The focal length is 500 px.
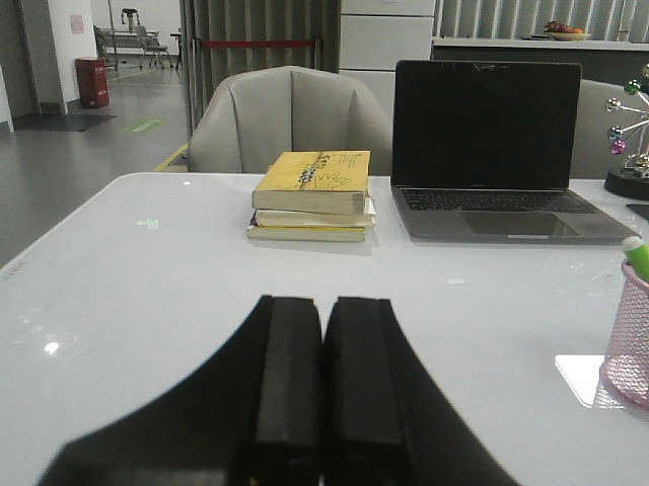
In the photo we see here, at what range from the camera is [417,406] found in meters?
0.079

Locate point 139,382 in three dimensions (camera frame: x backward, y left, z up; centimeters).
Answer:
(-39.2, 14.5, -12.7)

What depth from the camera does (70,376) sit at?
0.397m

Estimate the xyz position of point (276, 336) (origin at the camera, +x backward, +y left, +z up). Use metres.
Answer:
(-0.099, 0.010, -0.023)

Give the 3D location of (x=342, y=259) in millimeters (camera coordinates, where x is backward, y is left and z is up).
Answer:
(-597, -20, -47)

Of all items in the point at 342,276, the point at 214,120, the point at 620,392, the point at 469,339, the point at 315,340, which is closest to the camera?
the point at 315,340

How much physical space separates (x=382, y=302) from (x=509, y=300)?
444mm

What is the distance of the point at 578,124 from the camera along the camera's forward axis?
1111 mm

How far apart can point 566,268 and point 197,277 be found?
0.425 meters

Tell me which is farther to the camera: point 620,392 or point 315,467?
point 620,392

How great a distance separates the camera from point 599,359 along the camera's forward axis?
428 millimetres

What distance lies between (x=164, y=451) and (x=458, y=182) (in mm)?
819

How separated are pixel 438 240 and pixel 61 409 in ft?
1.510

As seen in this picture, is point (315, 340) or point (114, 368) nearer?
point (315, 340)

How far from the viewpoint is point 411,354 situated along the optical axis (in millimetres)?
93

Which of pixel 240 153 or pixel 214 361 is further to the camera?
pixel 240 153

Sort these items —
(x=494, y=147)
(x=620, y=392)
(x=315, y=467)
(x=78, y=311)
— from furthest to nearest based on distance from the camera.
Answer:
(x=494, y=147) → (x=78, y=311) → (x=620, y=392) → (x=315, y=467)

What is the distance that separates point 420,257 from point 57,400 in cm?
40.2

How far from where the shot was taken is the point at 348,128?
116.9cm

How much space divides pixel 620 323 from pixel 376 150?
2.629 ft

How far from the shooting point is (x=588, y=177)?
108.4cm

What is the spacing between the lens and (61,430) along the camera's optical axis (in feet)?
1.131

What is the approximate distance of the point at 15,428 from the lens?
1.132 ft
